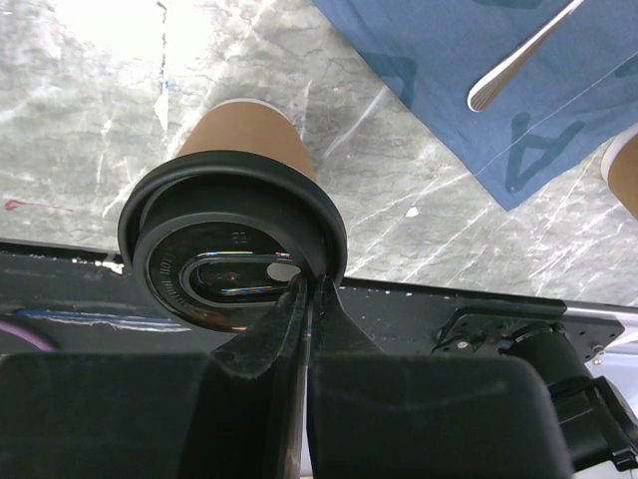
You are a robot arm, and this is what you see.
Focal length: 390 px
9 centimeters: is point [455, 35] farther than that from the camera?
Yes.
In this picture, how far from the camera is the takeout coffee at [248, 138] in centimeters?
Approximately 16.7 centimeters.
Depth comparison between point [42, 60] and point [606, 312]: which is farther?
Point [606, 312].
Who's closer to the camera, point [492, 254] or point [248, 110]?
Point [248, 110].
the depth at point [374, 305] in centimeters?
Approximately 35.2 centimeters.
From this vantage point, how far off is point [563, 397] in centimeters?
Approximately 32.9 centimeters.
